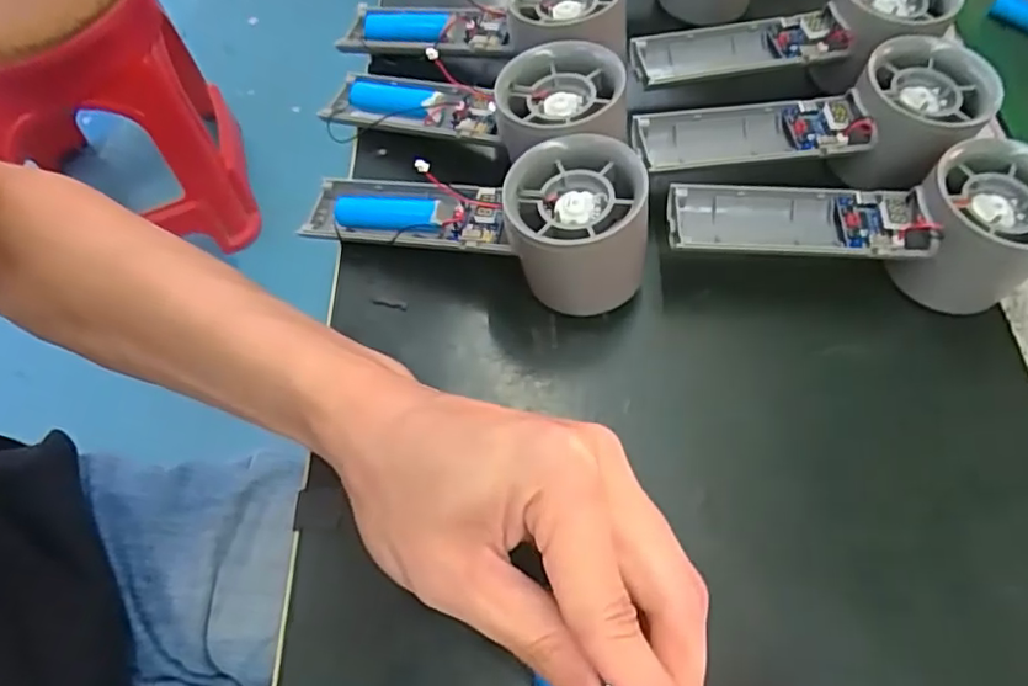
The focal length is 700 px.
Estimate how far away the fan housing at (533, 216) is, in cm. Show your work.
Opposite edges: (327, 181), (642, 278)
Physical size ≈ 14.8 cm
Apparent size = √((642 − 327)² + (278 − 181)²) = 330 px
Depth = focal length × physical size / apparent size = 700 × 14.8 / 330 = 31.4 cm
